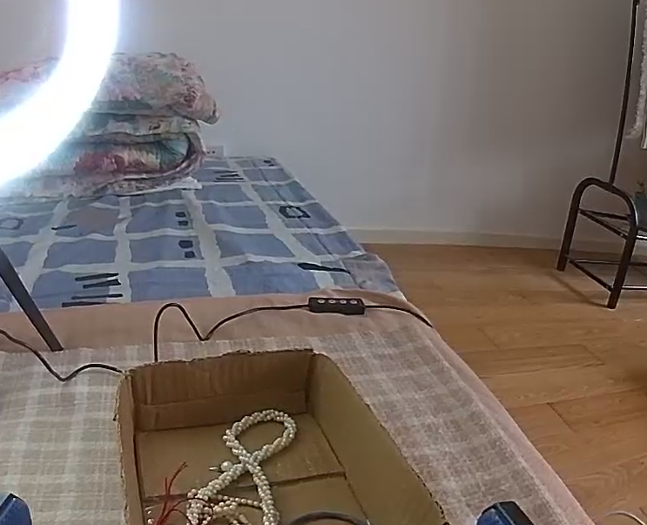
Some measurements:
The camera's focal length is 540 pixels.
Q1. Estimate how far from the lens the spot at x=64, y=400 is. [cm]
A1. 43.8cm.

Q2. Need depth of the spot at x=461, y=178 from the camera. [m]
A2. 1.942m.

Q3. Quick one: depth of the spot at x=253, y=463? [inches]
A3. 14.4in.

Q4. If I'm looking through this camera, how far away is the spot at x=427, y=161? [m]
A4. 1.880m.

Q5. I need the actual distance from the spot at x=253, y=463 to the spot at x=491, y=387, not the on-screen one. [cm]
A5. 89.0cm.

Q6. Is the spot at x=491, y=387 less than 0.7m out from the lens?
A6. No.

